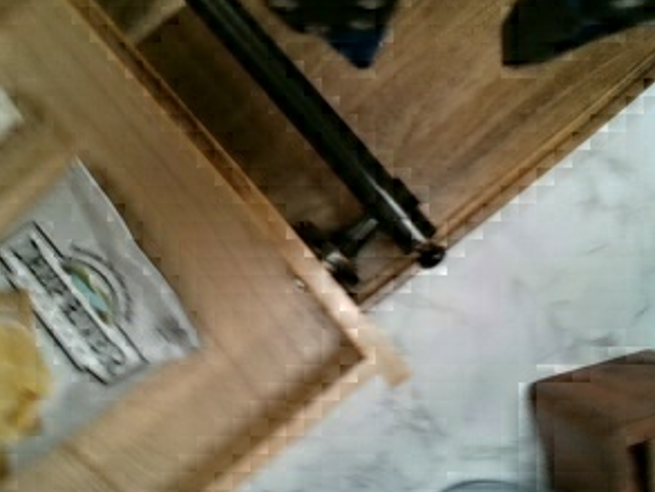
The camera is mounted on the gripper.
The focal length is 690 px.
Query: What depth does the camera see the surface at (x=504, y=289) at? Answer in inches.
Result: 17.4 inches
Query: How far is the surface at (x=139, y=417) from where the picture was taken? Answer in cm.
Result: 40.6 centimeters
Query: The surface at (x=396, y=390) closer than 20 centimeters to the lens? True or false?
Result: false
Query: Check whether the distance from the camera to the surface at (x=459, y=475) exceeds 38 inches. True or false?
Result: false
